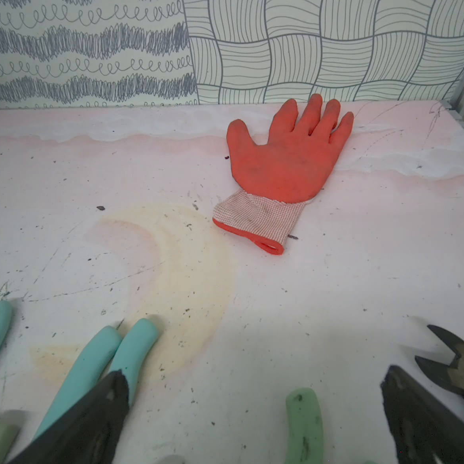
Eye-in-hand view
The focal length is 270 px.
Need to align with the green knife: what's my horizontal and vertical correction in cm? 2.7 centimeters right / 5.4 centimeters down
Lateral offset, tool tip to the orange glove in cm? 3.7 centimeters right
How far is the orange glove from where the picture was taken in cm? 26.4 centimeters
How much do I need to move up or down, in my own frame, to center the gripper on the orange glove in cm? 3.4 centimeters up
Robot, how far forward along the gripper's pointing direction is the green knife from your fingertips in cm? 1.7 centimeters
